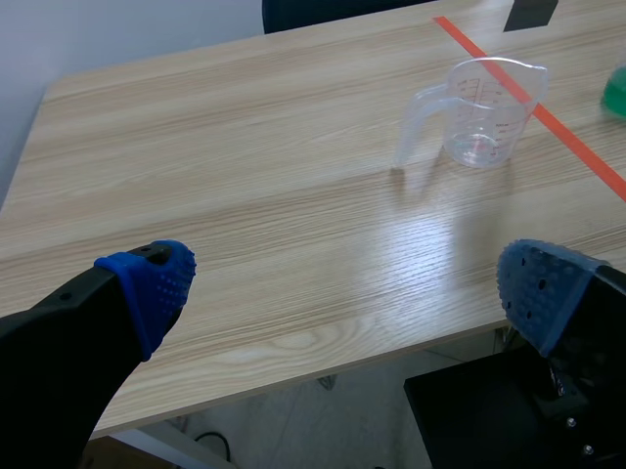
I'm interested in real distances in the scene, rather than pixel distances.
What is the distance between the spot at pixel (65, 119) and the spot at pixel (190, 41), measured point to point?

The direct distance between the spot at pixel (65, 119) and the spot at pixel (190, 41) works out to 12.2 inches.

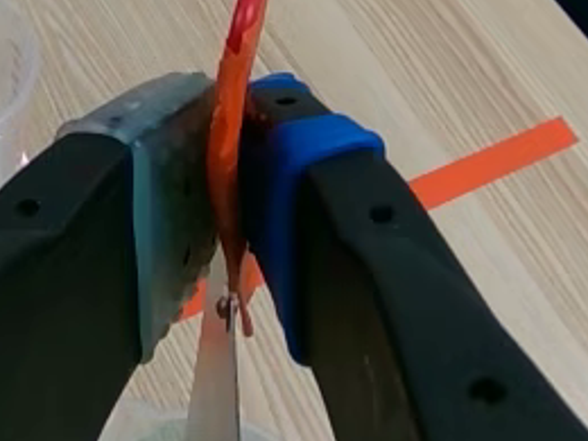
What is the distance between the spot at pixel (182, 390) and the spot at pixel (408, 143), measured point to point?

The direct distance between the spot at pixel (182, 390) and the spot at pixel (408, 143) works out to 7.4 inches.

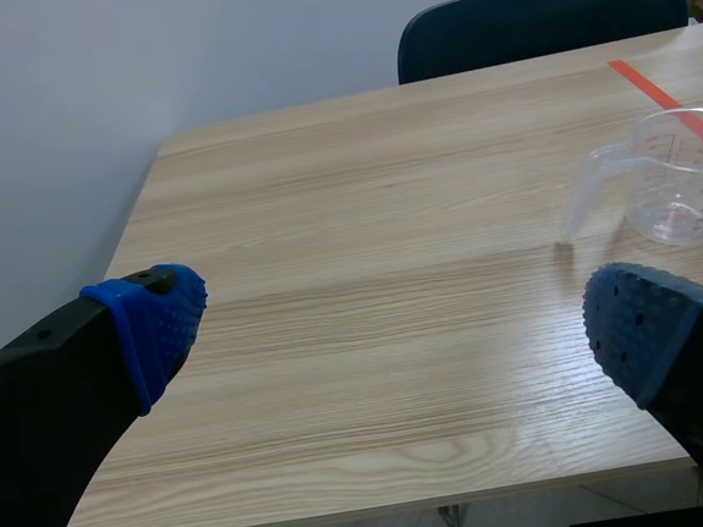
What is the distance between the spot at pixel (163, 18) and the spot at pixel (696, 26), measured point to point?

The direct distance between the spot at pixel (163, 18) and the spot at pixel (696, 26) works out to 30.2 inches.

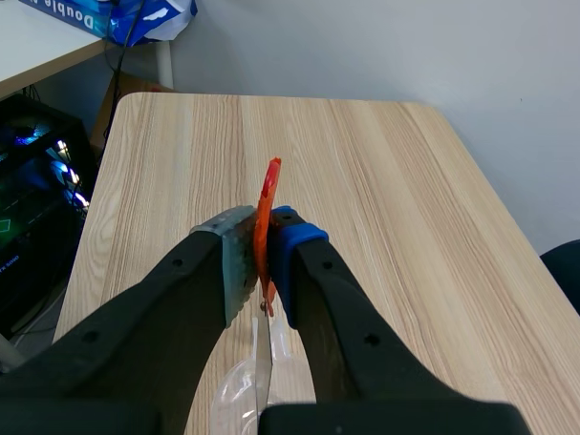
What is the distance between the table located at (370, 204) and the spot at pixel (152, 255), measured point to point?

The direct distance between the table located at (370, 204) and the spot at pixel (152, 255) works out to 11.7 inches.

